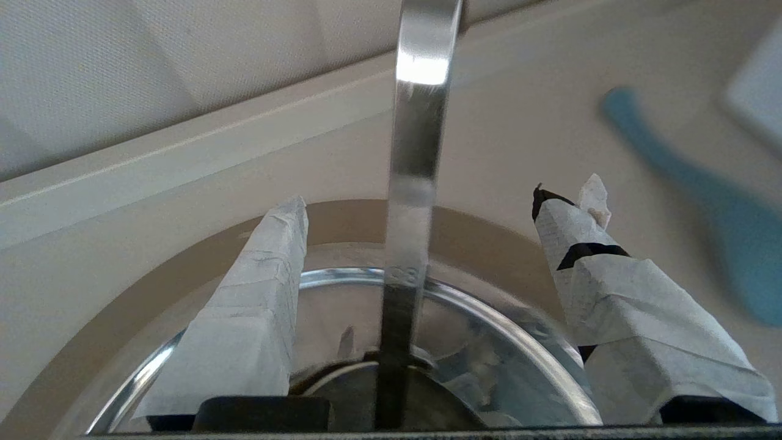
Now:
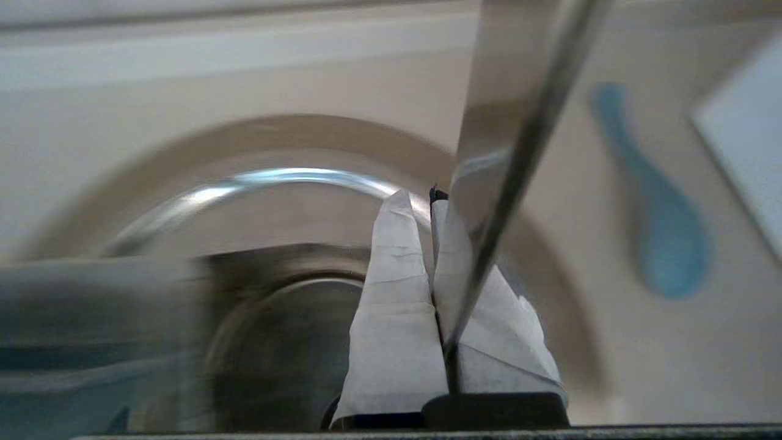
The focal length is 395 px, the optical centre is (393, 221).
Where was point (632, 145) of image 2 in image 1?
[666, 149]
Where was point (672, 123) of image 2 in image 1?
[702, 112]
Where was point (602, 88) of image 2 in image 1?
[611, 95]
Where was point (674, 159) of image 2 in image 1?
[720, 153]
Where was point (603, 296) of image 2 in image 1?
hidden
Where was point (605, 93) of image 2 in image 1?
[615, 99]
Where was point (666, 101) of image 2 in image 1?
[686, 90]
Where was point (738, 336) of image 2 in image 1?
out of view
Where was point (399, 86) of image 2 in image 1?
[384, 151]
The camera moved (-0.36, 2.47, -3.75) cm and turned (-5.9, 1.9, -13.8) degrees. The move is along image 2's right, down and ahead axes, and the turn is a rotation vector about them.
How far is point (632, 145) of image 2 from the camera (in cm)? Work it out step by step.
Same point in image 1: (666, 149)
Lens distortion: small
Corrected for the turn = (666, 149) rotated by (5.9, -1.9, 13.8) degrees = (665, 175)
Parallax in x = 665 - 632 = 33 px
Pixels from centre = 665 - 393 = 272 px
Depth = (focal length · move right - pixels from centre · move ahead) / parallax = (395 · (-0.36) - 272 · (-3.75)) / 33 = (-142.2 - (-1020)) / 33 = 877.8 / 33 = 26.6 cm
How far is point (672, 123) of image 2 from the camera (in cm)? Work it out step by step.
Same point in image 1: (702, 112)
Lens distortion: small
Corrected for the turn = (702, 112) rotated by (5.9, -1.9, 13.8) degrees = (710, 147)
Parallax in x = 710 - 672 = 38 px
Pixels from centre = 710 - 393 = 317 px
Depth = (focal length · move right - pixels from centre · move ahead) / parallax = (395 · (-0.36) - 317 · (-3.75)) / 38 = (-142.2 - (-1188.75)) / 38 = 1046.55 / 38 = 27.5 cm
